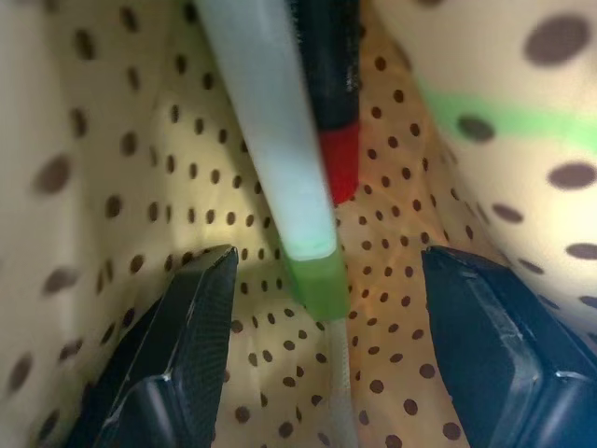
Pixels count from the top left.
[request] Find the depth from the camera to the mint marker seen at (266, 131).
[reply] roughly 84 mm
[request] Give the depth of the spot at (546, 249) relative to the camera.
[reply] roughly 61 mm
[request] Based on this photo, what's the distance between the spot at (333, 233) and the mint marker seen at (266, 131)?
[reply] roughly 40 mm
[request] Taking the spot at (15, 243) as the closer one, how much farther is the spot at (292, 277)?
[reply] roughly 80 mm
